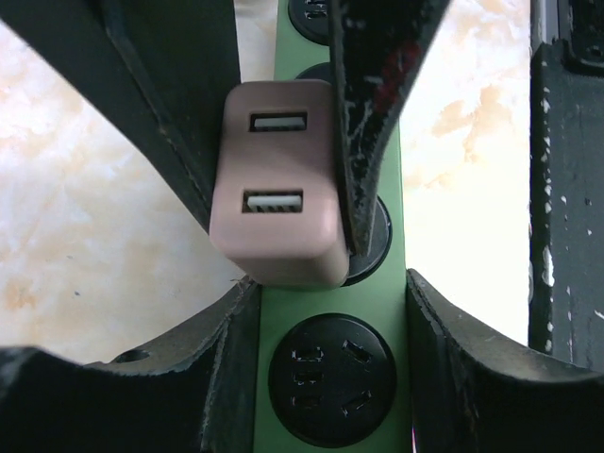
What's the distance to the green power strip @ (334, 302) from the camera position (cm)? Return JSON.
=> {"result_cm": 12.3}
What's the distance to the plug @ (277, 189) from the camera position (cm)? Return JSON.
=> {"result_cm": 8.2}
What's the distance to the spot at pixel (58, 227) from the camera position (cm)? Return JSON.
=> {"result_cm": 18.4}
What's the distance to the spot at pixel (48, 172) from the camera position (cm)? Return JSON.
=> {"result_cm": 19.6}
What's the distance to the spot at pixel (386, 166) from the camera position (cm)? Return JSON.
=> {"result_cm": 13.9}
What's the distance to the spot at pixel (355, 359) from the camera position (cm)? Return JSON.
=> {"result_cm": 11.5}
